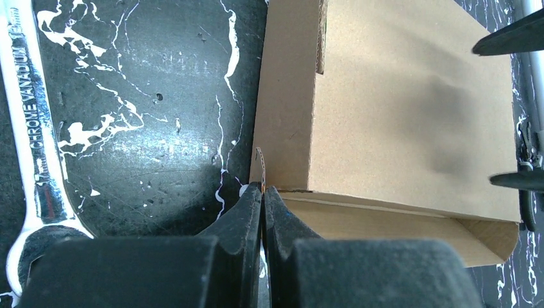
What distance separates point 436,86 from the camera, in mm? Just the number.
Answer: 199
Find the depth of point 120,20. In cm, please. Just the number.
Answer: 15.3
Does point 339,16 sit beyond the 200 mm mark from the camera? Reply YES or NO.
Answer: NO.
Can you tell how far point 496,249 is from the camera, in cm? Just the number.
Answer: 27.2
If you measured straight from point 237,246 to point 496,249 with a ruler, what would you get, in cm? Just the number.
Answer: 32.0
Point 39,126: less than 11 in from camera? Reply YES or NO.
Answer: YES.
